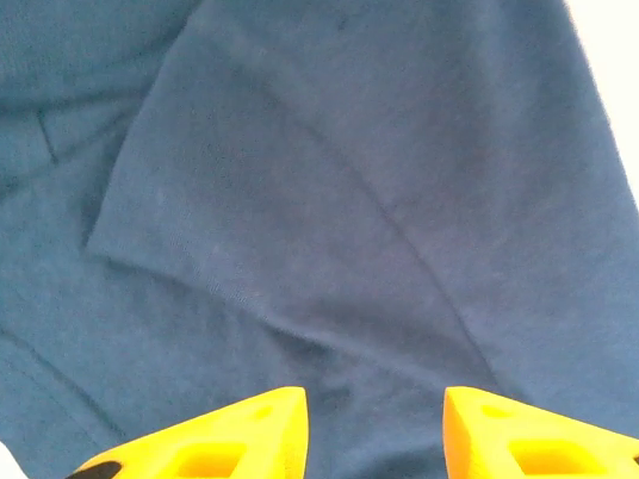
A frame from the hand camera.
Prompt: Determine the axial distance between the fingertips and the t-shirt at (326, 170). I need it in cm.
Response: ~7.6 centimeters

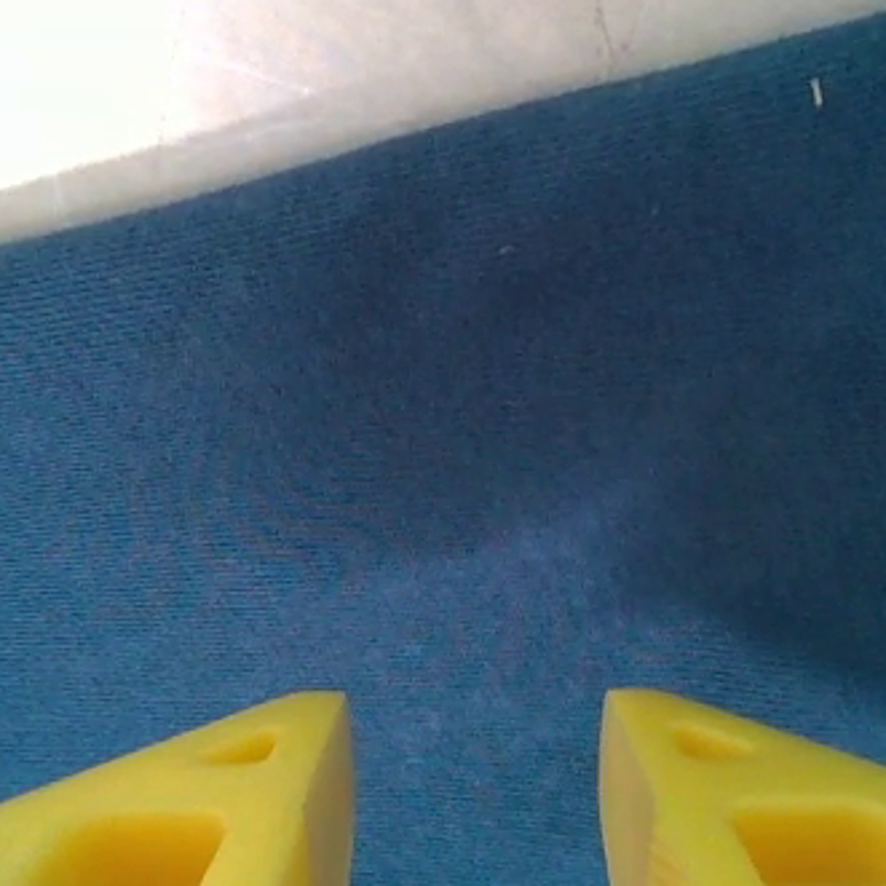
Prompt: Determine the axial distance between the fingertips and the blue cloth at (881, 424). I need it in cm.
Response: ~1.1 centimeters

